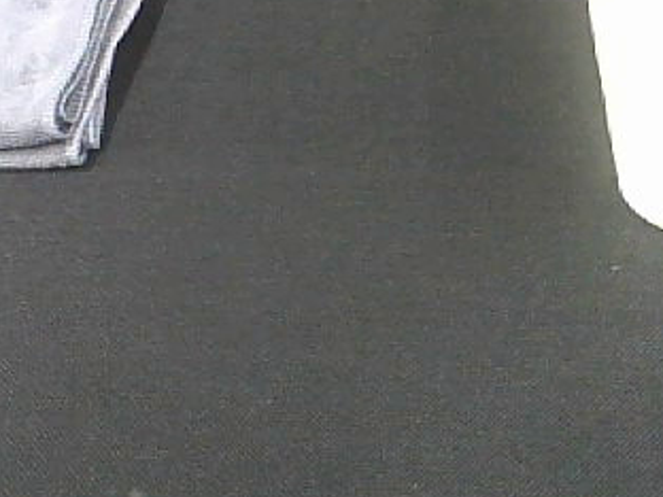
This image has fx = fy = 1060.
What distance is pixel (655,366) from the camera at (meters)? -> Somewhere near 0.423 m.
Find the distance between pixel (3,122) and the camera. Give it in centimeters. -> Estimated at 51.9 cm.
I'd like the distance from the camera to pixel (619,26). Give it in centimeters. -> 43.7 cm or so.
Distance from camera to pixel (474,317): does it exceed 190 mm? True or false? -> True.
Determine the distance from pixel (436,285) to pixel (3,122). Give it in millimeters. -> Straight line: 220 mm.
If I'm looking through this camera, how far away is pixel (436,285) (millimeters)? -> It's about 462 mm away.
